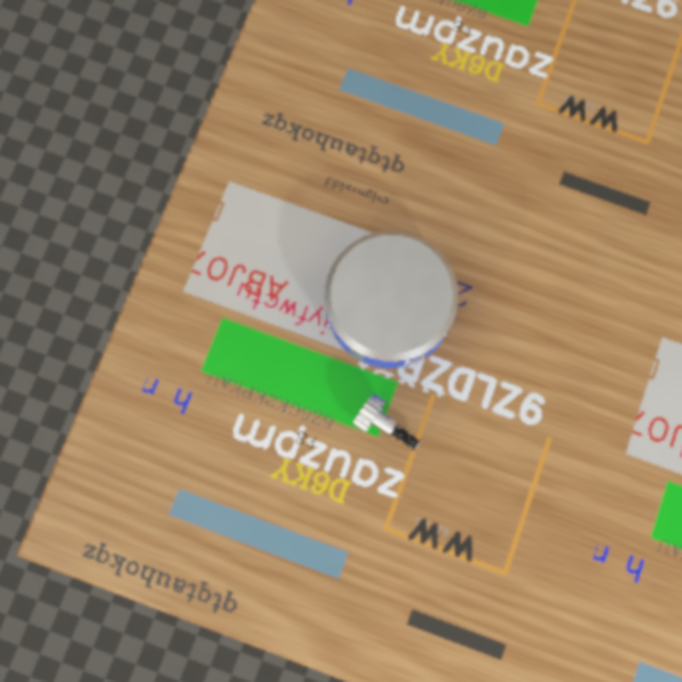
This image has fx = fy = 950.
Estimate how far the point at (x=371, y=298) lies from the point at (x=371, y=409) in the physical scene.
roughly 2.7 in
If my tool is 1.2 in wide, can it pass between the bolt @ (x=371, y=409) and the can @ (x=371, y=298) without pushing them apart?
nope
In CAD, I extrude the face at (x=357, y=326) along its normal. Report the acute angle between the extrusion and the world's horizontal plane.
roughly 88°
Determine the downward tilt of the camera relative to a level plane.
roughly 79°
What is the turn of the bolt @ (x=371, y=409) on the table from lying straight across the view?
roughly 34°
